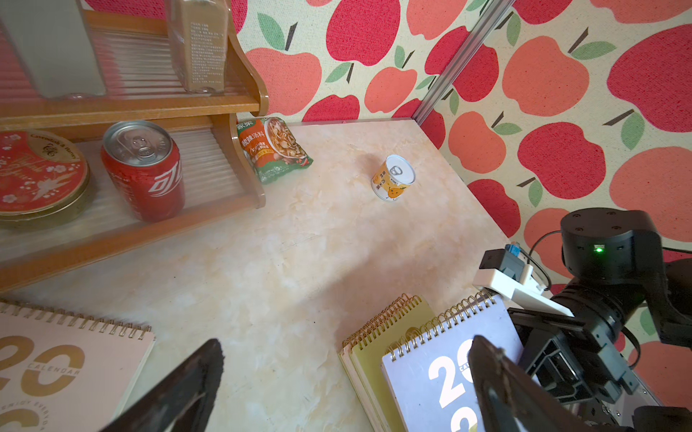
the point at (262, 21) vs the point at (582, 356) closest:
the point at (582, 356)
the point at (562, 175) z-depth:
60 cm
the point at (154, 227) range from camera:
29 cm
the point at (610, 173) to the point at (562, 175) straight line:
8 cm
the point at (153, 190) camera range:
26 cm
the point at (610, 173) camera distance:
53 cm
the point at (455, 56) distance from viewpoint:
71 cm
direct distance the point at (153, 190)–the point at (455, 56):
80 cm
